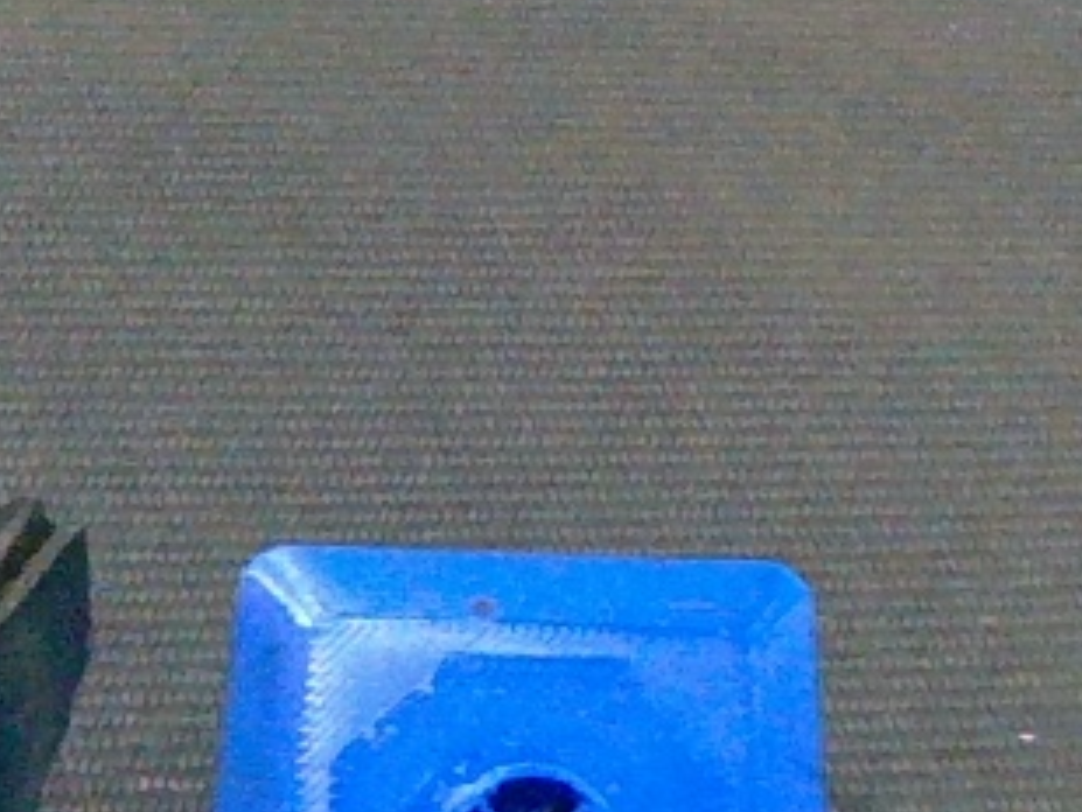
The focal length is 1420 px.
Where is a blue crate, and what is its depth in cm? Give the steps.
Location: (523, 778)
Endpoints: (222, 777), (821, 777)
Span in pixels = 821 - 222 = 599 px
True span ≈ 4.4 cm
Distance = focal length * true span / span in pixels = 1420 * 4.4 / 599 = 10.4 cm
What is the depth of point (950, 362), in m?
0.192
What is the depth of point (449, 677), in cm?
10.2
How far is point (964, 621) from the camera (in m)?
0.175
